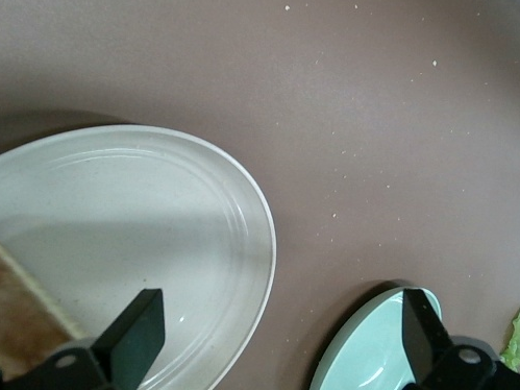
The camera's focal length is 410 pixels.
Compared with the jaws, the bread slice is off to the left.
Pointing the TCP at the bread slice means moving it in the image down.
